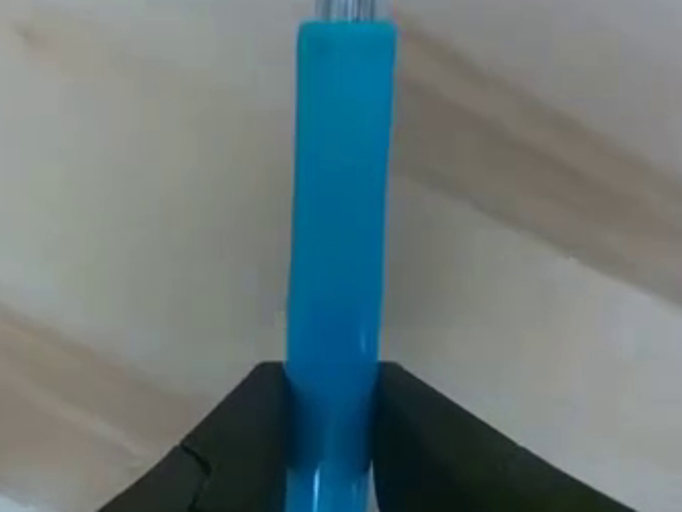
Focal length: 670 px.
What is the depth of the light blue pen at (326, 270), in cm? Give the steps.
True size: about 1.3 cm
Edges: (292, 269), (384, 272)
Apparent size = sqrt((384 - 292)^2 + (272 - 269)^2) = 92 px
Depth = focal length * true size / apparent size = 670 * 1.3 / 92 = 9.5 cm
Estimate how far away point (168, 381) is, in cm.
12.4
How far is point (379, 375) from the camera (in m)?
0.098
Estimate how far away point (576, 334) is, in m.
0.118
